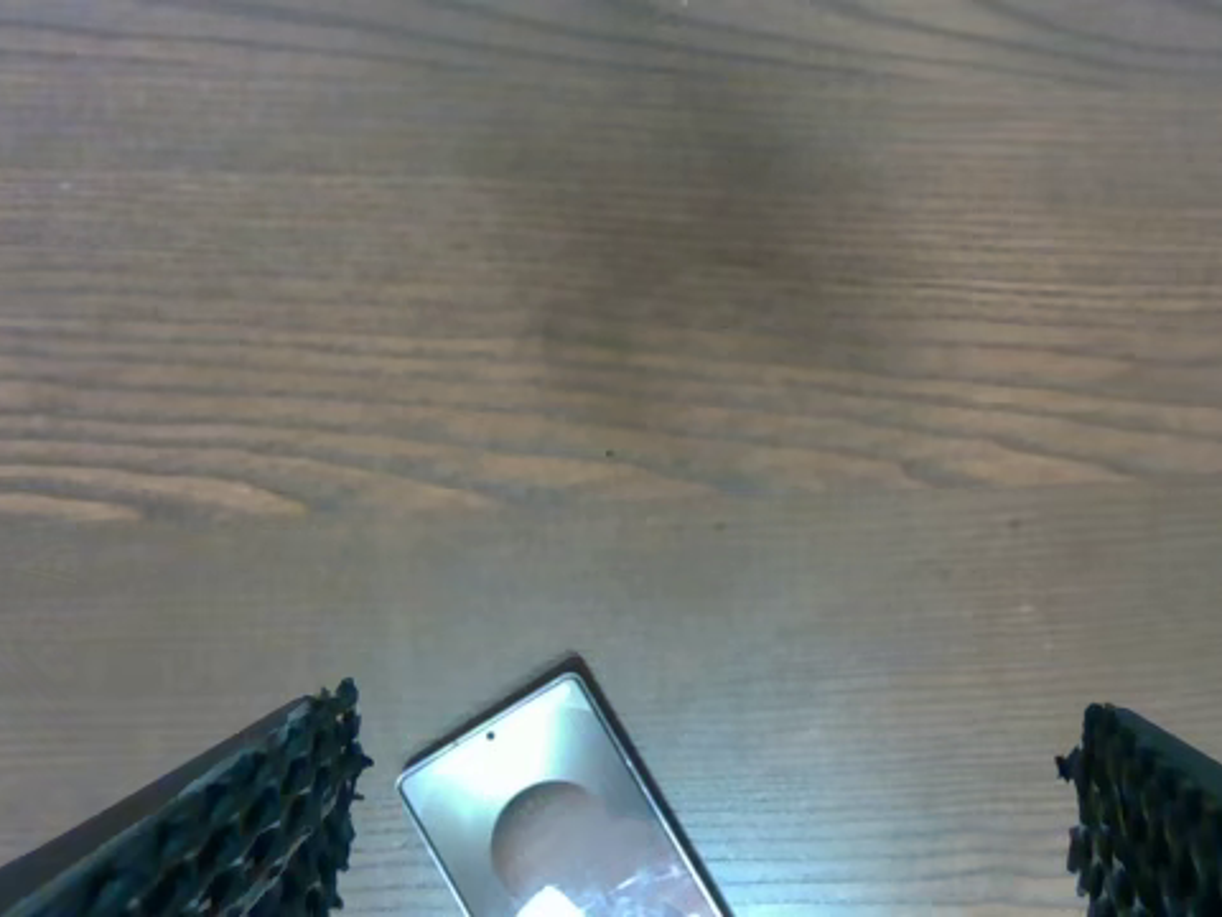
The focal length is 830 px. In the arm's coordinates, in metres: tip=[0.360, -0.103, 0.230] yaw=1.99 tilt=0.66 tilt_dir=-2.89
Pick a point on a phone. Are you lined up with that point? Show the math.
Phone: pixel (538, 811)
Spot straight below the gripper: (650, 661)
Offset right in the image ≈ -0.040 m
Offset up in the image ≈ -0.056 m
Image right, in the arm's axes = (cos(yaw), sin(yaw)) = (cos(1.99), sin(1.99)) = (-0.407, 0.913)
Image up, in the arm's axes = (-sin(yaw), cos(yaw)) = (-0.913, -0.407)
Move = offset right × image right + offset up × image up = -0.040 × (-0.407, 0.913) + (-0.056) × (-0.913, -0.407) = (0.067, -0.014) m
New position = tip + move = (0.360, -0.103) + (0.067, -0.014) = (0.427, -0.117) m
Length of the move = √(0.067² + (-0.014)²) = 0.068 m
Lined up (within 0.02 m)? 0.068 ≥ 0.02, so no
